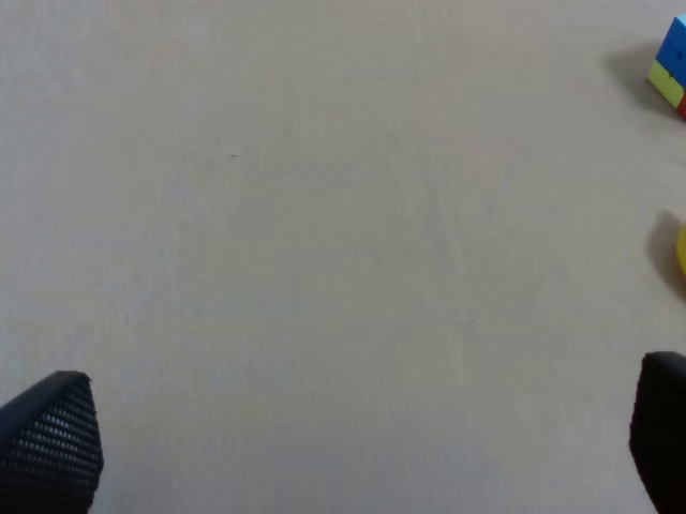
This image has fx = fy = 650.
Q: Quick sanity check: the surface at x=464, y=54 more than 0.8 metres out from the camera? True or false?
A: False.
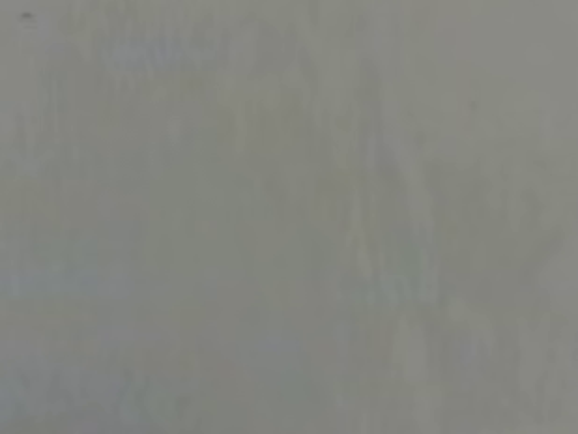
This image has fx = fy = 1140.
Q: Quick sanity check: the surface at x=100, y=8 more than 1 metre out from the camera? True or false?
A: False.
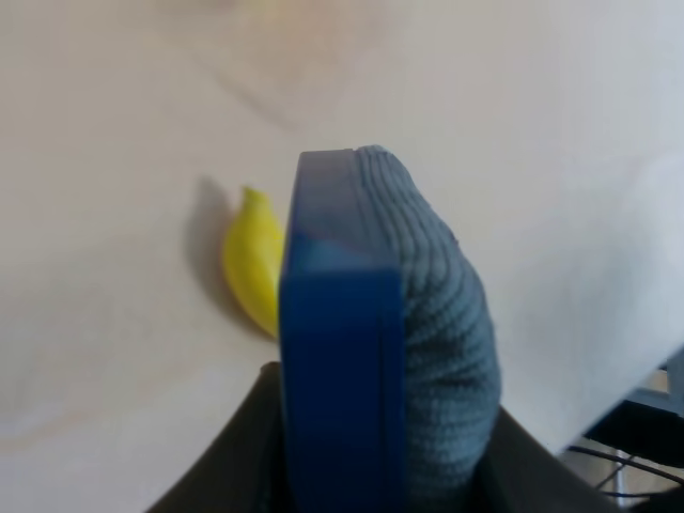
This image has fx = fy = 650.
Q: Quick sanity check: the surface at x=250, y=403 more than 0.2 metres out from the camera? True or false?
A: False.
